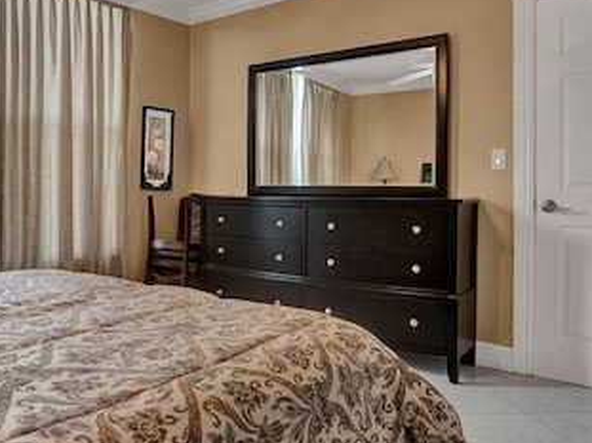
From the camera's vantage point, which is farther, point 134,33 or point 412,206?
point 134,33

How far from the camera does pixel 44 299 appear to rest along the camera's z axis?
1.55m

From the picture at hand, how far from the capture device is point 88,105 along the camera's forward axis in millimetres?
3597

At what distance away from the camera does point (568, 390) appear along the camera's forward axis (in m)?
3.25

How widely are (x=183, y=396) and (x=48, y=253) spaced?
286 cm

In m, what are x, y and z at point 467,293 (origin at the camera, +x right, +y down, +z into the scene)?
(0.92, 0.40, 3.44)

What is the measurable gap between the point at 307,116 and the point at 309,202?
30.4 inches

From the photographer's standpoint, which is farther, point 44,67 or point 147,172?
point 147,172

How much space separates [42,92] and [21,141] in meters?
0.36

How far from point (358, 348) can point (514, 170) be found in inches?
94.5

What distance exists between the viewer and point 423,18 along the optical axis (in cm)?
366

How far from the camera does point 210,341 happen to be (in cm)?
118

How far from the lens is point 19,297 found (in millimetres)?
1552

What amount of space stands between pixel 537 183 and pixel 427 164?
1.93 ft

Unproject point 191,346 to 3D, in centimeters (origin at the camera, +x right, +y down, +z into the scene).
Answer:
(-22, 26, 114)

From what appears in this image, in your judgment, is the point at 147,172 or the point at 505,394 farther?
the point at 147,172

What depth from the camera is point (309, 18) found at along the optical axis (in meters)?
4.03

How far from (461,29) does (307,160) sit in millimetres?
1235

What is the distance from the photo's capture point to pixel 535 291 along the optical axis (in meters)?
3.42

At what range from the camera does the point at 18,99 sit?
10.2 ft

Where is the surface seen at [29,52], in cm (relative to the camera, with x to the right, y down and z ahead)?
(-167, -107, 318)
